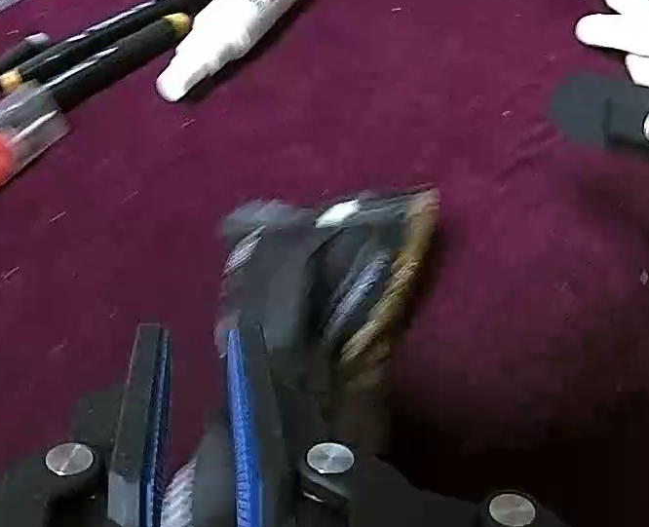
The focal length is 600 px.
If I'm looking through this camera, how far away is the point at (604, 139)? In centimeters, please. about 14.2 centimeters
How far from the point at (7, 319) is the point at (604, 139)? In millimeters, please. about 212 millimeters
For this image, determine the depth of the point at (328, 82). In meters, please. about 0.269 meters
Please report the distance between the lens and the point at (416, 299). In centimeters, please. about 20.1 centimeters
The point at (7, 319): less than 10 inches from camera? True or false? true
